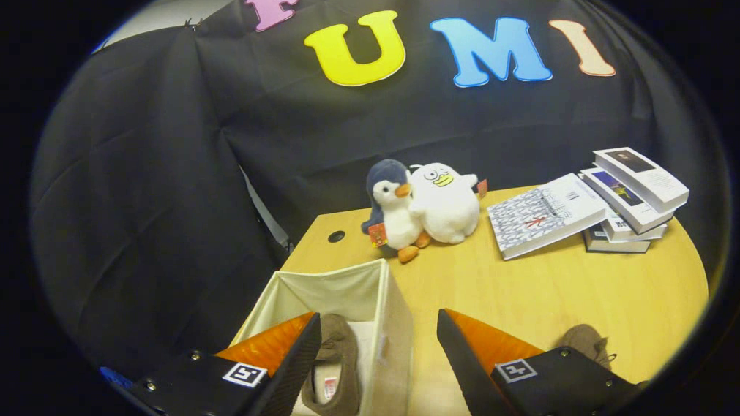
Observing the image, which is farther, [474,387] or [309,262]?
[309,262]

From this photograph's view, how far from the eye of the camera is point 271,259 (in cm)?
99.2

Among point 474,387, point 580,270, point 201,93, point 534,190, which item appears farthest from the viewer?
point 201,93

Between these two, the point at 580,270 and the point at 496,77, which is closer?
the point at 580,270

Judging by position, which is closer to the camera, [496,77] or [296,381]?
[296,381]

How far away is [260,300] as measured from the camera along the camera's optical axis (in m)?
0.290

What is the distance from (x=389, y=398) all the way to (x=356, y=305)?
181 millimetres

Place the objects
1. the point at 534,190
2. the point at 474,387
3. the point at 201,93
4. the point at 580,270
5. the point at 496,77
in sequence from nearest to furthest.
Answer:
1. the point at 474,387
2. the point at 580,270
3. the point at 534,190
4. the point at 496,77
5. the point at 201,93

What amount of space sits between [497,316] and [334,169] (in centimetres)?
73.2

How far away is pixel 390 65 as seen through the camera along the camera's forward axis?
622 mm

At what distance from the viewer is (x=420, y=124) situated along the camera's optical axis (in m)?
0.704

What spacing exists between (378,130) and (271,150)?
1.406 ft

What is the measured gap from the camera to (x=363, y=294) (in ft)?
1.067

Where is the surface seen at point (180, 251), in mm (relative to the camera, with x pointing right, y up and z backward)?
(-663, -160, -630)

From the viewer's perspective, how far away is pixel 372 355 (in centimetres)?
18.1

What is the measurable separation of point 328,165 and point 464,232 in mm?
556

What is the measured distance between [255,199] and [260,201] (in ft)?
0.088

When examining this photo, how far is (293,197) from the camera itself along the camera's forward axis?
0.959 metres

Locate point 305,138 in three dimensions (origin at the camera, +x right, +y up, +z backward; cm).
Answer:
(-23.2, 28.9, -81.3)

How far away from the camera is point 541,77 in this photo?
0.491 m

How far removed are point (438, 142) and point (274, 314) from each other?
0.693 metres

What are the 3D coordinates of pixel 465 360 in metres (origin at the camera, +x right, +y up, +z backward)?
(0.044, -0.081, -0.083)

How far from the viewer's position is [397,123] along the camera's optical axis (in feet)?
2.367
